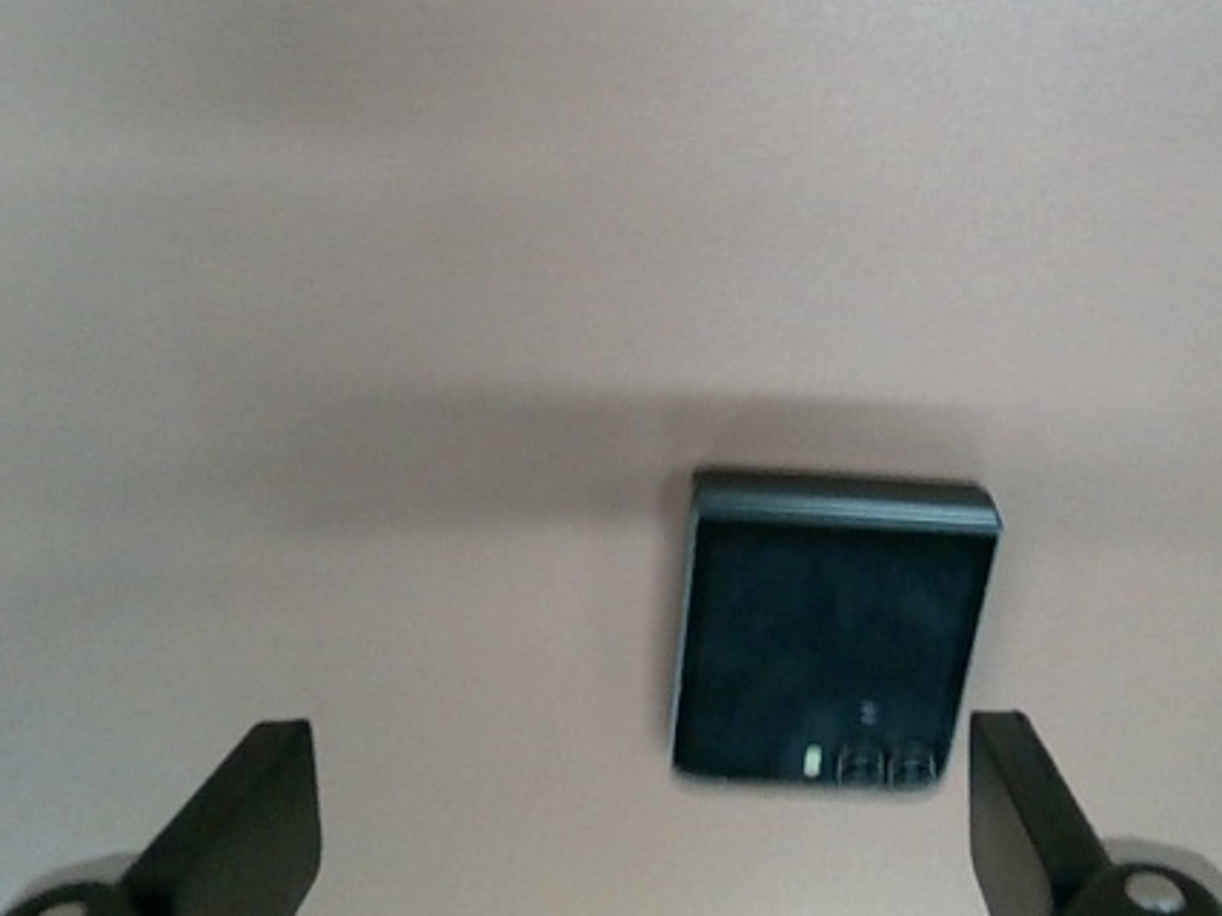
[request] Quick check: is the phone less than 1.5 inches wide?
[reply] No.
[request] With the gripper camera fixed, should the phone be shifted right or left to centre it horizontally?
[reply] Left.
